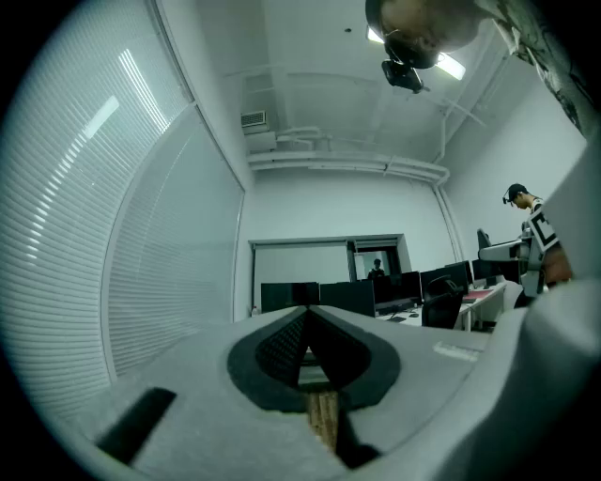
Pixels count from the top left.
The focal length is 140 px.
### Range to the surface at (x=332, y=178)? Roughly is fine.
2.1 m.

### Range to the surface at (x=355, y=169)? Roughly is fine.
1.9 m.

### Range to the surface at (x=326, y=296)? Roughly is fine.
1.3 m.

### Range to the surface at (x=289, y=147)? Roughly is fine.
1.9 m.

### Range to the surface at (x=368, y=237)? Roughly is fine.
1.8 m.

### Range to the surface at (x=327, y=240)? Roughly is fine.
1.9 m.

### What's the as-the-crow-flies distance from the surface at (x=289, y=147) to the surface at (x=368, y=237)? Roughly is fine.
1.8 m.

